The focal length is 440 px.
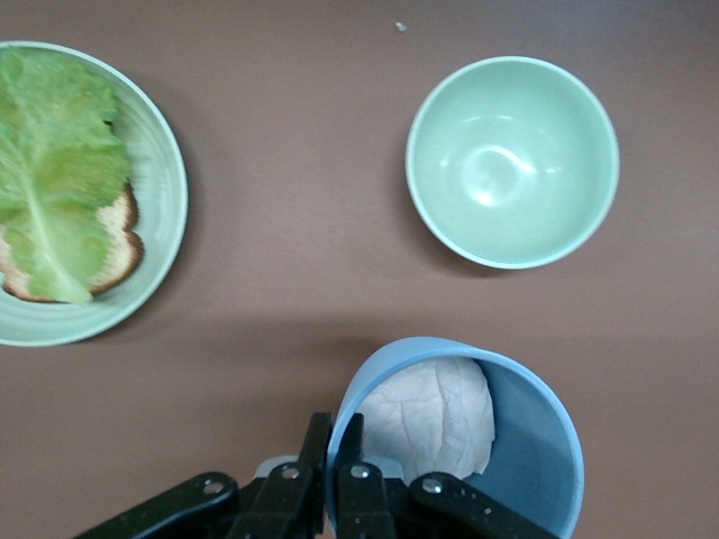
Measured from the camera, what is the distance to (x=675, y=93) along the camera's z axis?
336 mm

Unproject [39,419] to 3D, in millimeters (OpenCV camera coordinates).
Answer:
(-232, 104, 310)

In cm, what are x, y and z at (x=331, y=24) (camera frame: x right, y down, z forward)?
(-2.3, -18.6, 32.1)

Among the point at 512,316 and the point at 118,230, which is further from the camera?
the point at 512,316

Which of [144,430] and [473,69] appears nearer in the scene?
[473,69]

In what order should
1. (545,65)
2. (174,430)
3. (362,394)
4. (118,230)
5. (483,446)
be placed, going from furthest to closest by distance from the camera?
(174,430), (118,230), (545,65), (483,446), (362,394)

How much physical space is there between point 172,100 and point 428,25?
19.8 centimetres

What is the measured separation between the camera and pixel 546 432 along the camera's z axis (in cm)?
16.5

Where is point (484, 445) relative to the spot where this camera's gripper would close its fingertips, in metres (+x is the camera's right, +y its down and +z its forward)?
(0.065, 0.015, 0.032)

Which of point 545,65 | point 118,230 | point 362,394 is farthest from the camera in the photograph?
point 118,230

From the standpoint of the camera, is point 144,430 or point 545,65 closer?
point 545,65

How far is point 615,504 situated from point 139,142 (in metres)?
0.448

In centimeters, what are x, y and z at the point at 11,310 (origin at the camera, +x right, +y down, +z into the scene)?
(-24.4, 2.5, 30.0)

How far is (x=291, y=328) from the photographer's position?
1.051 feet

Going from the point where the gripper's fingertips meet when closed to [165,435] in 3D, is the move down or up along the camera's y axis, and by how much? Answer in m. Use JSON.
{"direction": "down", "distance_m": 0.055}

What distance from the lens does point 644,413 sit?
1.105ft

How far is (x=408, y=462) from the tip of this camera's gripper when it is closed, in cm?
4.7

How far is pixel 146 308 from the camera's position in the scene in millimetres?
314

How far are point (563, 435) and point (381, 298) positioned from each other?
0.608ft

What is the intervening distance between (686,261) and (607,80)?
154 millimetres

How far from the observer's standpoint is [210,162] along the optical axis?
12.44 inches

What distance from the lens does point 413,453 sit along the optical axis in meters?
0.192

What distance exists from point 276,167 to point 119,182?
0.106 metres

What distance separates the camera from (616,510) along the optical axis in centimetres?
33.6

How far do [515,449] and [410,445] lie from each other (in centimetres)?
4.4

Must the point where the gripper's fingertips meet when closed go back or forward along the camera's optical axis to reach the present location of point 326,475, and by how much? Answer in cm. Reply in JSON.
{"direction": "back", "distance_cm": 3.3}

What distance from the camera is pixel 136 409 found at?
1.030ft
